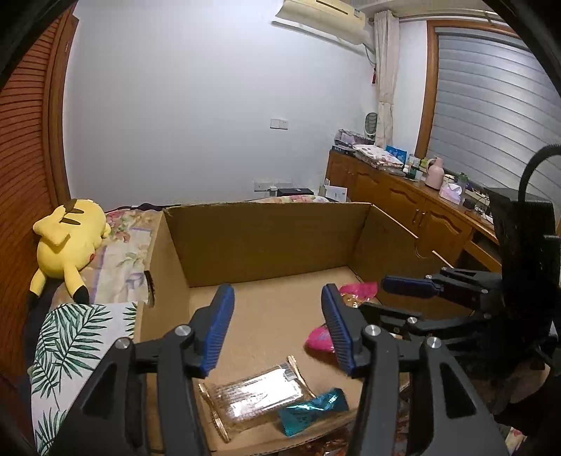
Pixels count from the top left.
Please report how much more distance separates the camera from the surface at (358, 184) than from the surface at (335, 306). Use m. Just the number.
1.67
What's the depth to the surface at (155, 268)? Use m. Just the number.
0.15
Based on this photo, what's the distance between the surface at (335, 306) and the surface at (258, 135)? Use m. Just the number.
1.86
What distance separates the surface at (234, 148) from the camera? Use m. Just the number.
1.71
